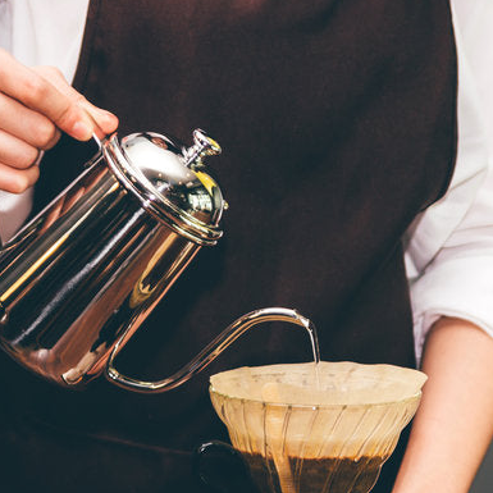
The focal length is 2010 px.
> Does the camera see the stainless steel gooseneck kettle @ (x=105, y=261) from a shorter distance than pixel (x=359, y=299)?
Yes
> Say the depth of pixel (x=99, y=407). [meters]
1.60 meters
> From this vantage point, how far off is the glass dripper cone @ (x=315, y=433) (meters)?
1.22 meters
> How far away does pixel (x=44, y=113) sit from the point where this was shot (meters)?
1.27 meters
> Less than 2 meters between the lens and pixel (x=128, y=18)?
Yes
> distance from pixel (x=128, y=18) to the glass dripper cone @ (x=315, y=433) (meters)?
0.46 meters
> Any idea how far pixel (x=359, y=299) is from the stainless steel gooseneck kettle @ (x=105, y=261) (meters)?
0.39 meters
